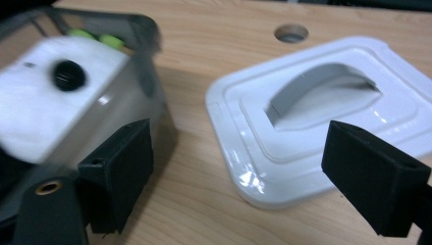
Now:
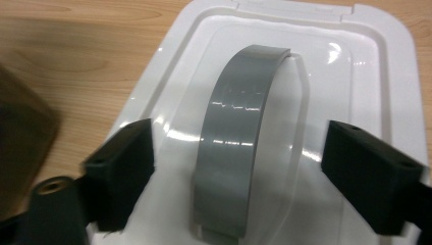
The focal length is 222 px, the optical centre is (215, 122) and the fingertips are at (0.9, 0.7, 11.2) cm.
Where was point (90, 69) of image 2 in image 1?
[194, 104]
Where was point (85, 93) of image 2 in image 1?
[192, 120]
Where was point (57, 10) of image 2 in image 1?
[171, 61]
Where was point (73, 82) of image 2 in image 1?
[186, 112]
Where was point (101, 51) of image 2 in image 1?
[200, 93]
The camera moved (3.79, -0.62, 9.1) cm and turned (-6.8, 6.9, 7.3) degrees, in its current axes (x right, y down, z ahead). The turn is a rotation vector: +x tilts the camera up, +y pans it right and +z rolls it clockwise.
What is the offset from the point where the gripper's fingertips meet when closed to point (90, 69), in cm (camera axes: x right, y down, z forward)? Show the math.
Same point in image 1: (194, 104)
Lens distortion: small
Without the rotation = (194, 104) rotated by (6.8, -6.9, -7.3) degrees = (162, 81)
Parallax in x = 162 - 90 = 72 px
Pixels from centre = 162 - 215 = -53 px
Depth = (focal length · move right - pixels from centre · move ahead) / parallax = (222 · 3.79 - (-53) · 9.1) / 72 = (841.38 - (-482.3)) / 72 = 1323.68 / 72 = 18.4 cm
Right of the camera = (x - centre x) · depth / focal length = (90 - 215) · 18.4 / 222 = -10.4 cm
Down from the camera = (y - centre y) · depth / focal length = (69 - 122) · 18.4 / 222 = -4.4 cm
Offset = (right, down, depth) - fingertips = (-10.4, -4.4, 18.4) - (0.9, 0.7, 11.2) = (-11.3, -5.1, 7.2) cm
Between the fingers? no
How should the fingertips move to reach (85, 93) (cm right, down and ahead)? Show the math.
Same point in image 1: (192, 120)
Lens distortion: small
Without the rotation = (192, 120) rotated by (6.8, -6.9, -7.3) degrees = (162, 98)
Parallax in x = 162 - 85 = 77 px
Pixels from centre = 162 - 215 = -53 px
Depth = (focal length · move right - pixels from centre · move ahead) / parallax = (222 · 3.79 - (-53) · 9.1) / 77 = (841.38 - (-482.3)) / 77 = 1323.68 / 77 = 17.2 cm
Right of the camera = (x - centre x) · depth / focal length = (85 - 215) · 17.2 / 222 = -10.1 cm
Down from the camera = (y - centre y) · depth / focal length = (93 - 122) · 17.2 / 222 = -2.2 cm
Offset = (right, down, depth) - fingertips = (-10.1, -2.2, 17.2) - (0.9, 0.7, 11.2) = (-11.0, -2.9, 6.0) cm
Between the fingers? no
